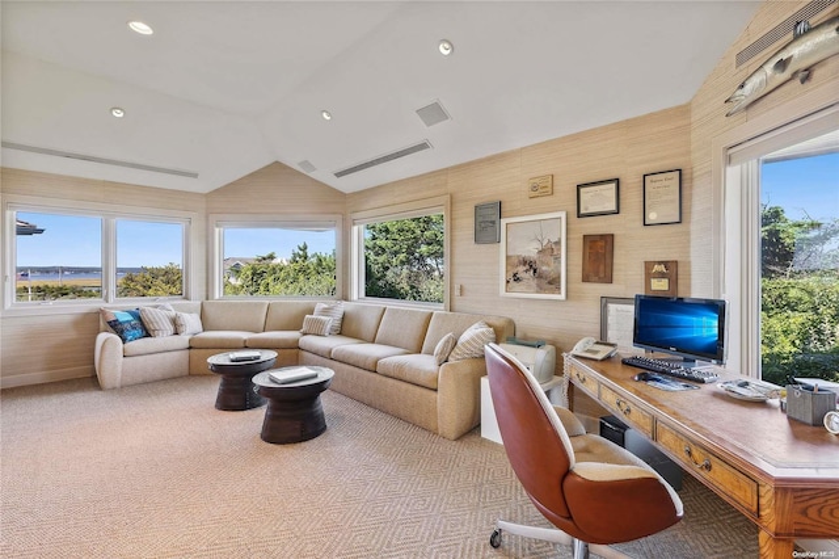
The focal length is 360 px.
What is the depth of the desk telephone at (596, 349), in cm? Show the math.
Edge pixels: (574, 345), (616, 353)
True span across the view ≈ 28.0 cm
Span in pixels = √((616 − 574)² + (353 − 345)²) = 43 px
Depth = focal length × true span / span in pixels = 360 × 28.0 / 43 = 234.4 cm
